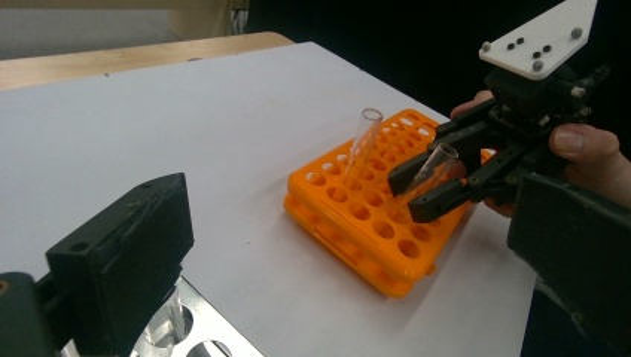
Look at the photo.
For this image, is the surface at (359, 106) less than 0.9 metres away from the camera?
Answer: Yes.
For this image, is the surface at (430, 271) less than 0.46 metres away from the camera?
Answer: Yes.
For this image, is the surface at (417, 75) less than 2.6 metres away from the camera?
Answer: Yes.
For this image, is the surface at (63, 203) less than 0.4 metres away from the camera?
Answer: Yes.
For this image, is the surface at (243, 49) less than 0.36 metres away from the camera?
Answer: No.
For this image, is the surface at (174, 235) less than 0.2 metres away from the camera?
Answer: Yes.
